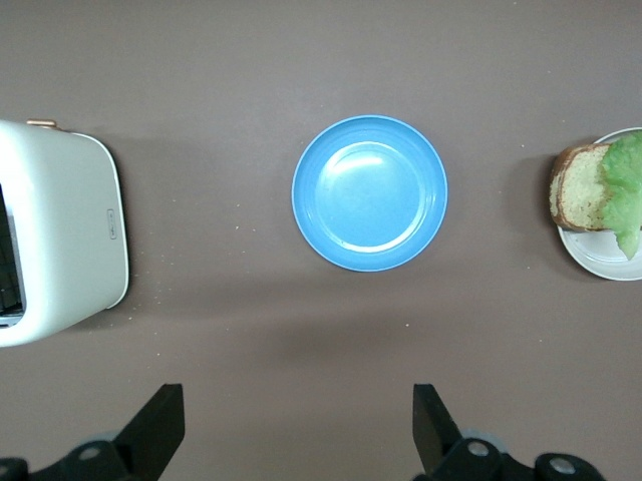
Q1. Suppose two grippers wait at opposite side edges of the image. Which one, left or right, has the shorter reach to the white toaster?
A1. Left.

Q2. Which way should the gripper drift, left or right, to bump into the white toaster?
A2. Left.

